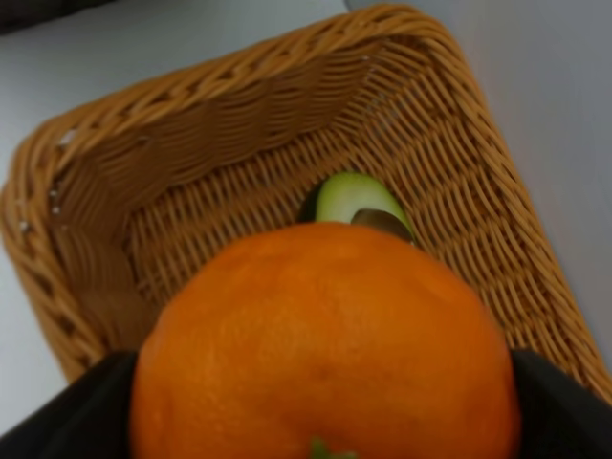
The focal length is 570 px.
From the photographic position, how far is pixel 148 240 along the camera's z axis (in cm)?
24.2

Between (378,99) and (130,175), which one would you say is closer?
(130,175)

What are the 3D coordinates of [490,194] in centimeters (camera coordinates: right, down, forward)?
(8.1, -1.7, 25.5)

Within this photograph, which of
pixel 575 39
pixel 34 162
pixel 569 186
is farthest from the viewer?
pixel 569 186

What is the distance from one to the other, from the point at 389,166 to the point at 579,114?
88mm

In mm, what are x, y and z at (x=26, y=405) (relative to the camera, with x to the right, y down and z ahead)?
(-44, 27, 92)

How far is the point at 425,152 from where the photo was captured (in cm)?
27.1

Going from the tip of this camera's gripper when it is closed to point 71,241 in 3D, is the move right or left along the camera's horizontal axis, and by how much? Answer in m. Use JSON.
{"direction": "left", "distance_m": 0.081}

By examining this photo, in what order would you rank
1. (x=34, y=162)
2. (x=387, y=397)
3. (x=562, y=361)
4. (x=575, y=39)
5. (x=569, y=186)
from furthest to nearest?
(x=569, y=186) > (x=575, y=39) > (x=34, y=162) > (x=562, y=361) > (x=387, y=397)

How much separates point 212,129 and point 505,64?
124 millimetres

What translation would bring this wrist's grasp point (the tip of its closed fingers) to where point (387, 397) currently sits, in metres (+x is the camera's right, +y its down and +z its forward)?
(0.007, -0.007, -0.038)

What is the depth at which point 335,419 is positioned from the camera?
82 mm

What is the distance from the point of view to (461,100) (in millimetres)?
249

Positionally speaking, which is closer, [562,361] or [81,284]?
[562,361]

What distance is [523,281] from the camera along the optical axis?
0.260 meters

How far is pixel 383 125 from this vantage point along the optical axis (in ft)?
0.905

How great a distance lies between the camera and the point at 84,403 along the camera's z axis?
0.323 feet

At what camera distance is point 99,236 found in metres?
0.216

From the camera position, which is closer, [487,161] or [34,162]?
[34,162]

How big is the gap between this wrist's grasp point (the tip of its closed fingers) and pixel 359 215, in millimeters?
116

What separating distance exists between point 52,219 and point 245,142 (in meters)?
0.093

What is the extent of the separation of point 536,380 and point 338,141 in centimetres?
19.5

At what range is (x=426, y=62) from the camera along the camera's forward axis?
0.823 feet

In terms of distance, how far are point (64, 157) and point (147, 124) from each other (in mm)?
30

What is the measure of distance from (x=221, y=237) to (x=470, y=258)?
0.382 feet

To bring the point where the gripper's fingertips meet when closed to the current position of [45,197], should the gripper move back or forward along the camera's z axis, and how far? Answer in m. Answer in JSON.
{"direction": "forward", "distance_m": 0.056}

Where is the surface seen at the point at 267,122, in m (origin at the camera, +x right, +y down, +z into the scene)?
(-0.016, -0.047, 0.244)
